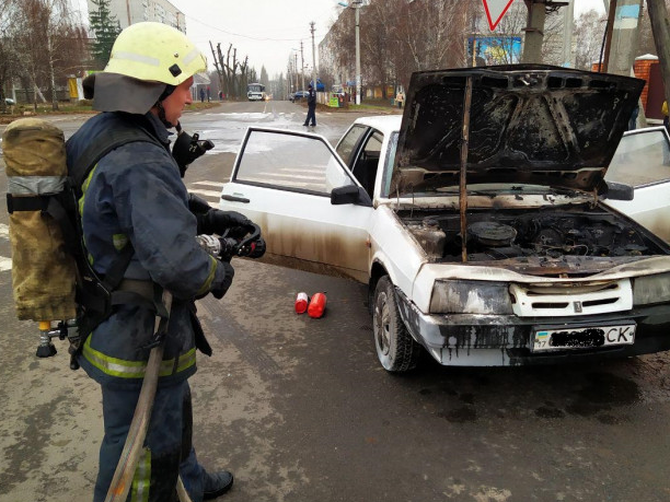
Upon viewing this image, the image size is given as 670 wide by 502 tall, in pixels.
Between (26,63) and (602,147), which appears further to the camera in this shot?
(26,63)

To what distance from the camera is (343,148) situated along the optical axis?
18.6 feet

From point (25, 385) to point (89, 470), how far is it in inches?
44.8

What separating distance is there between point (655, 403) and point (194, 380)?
2835mm

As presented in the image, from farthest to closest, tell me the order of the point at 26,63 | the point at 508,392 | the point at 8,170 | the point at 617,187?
the point at 26,63 → the point at 617,187 → the point at 508,392 → the point at 8,170

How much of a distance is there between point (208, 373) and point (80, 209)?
2.05 meters

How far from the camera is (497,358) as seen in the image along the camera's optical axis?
2.91 meters

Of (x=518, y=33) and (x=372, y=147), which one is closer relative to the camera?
(x=372, y=147)

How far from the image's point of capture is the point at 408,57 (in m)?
46.8

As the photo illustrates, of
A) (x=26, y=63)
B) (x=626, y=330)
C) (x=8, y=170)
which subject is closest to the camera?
(x=8, y=170)

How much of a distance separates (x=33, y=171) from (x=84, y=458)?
1.65 meters

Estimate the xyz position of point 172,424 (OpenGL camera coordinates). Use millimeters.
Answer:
(-602, -645, -2091)

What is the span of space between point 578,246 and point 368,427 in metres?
1.83

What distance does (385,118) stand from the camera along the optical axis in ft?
16.3

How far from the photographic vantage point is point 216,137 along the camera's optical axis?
2050 centimetres

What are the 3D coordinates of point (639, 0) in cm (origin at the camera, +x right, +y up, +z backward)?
(340, 280, -607)

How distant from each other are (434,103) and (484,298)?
4.42 ft

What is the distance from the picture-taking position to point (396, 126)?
14.7 feet

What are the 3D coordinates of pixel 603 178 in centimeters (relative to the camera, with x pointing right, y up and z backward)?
(203, 55, -414)

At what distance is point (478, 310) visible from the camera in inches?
113

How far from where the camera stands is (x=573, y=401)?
3280 mm

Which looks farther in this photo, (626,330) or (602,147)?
(602,147)

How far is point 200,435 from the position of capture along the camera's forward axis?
3.05 meters
